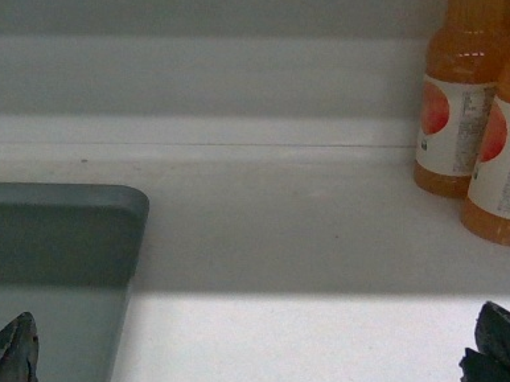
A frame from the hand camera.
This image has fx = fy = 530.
How far does the hand need to go straight ahead to be even with the orange bottle at 468,50? I need it in cm. Just the number.
33.5
How much do the fingers need to go left or right to get in line with the orange bottle at 468,50? I need it in cm.
right: 18.9
